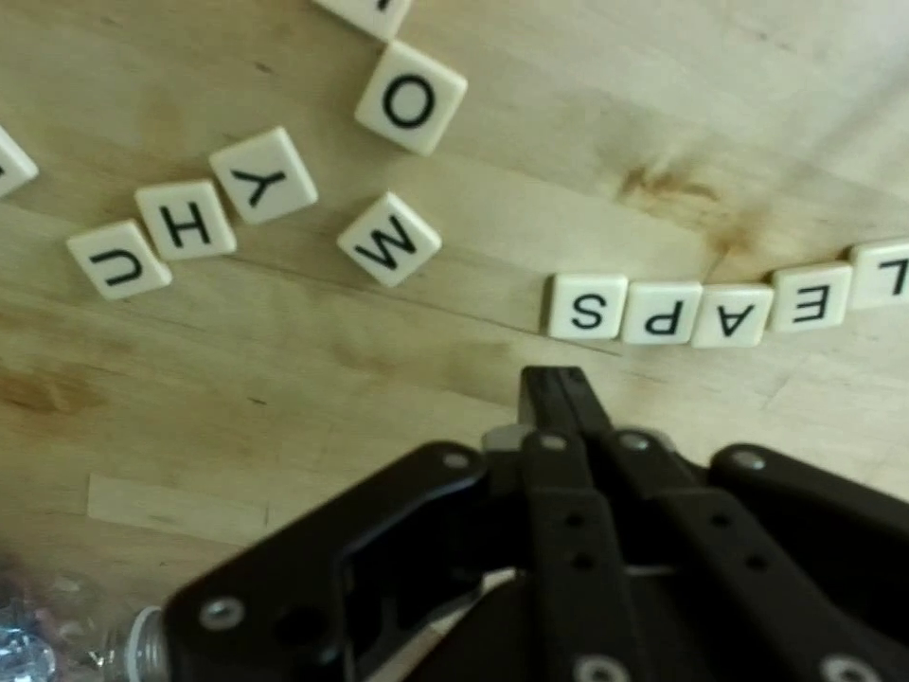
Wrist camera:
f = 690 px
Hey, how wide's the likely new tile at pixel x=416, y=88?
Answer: 0.019 metres
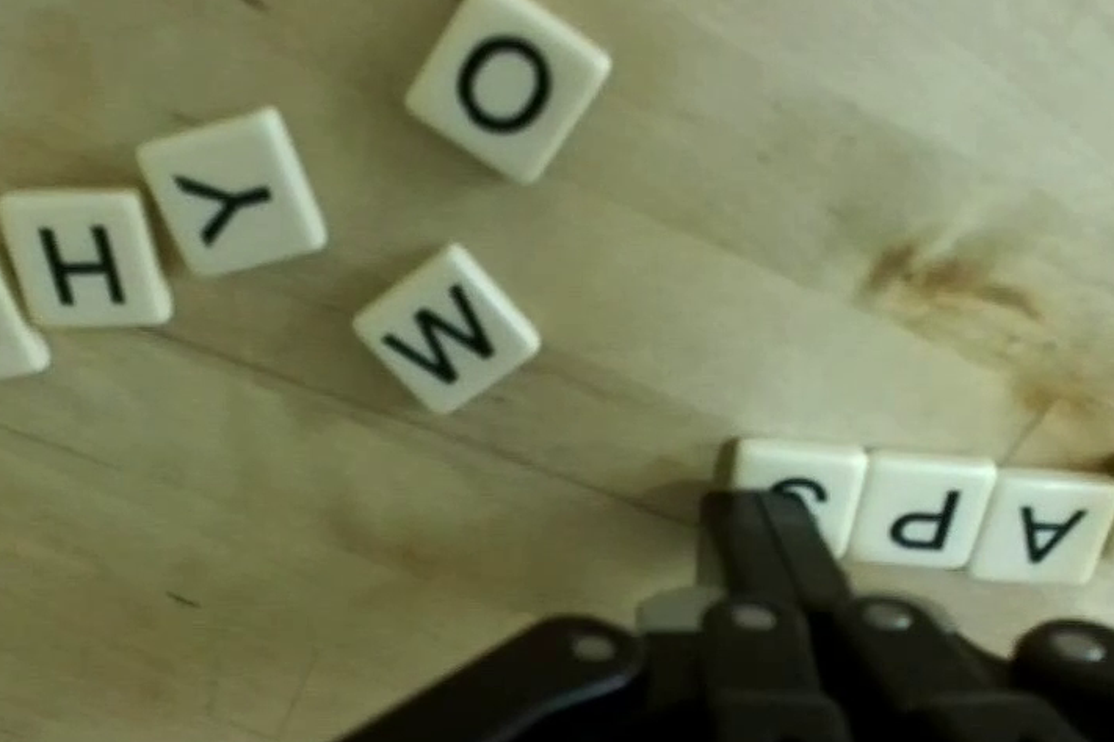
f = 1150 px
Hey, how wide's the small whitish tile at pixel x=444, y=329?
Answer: 0.019 metres
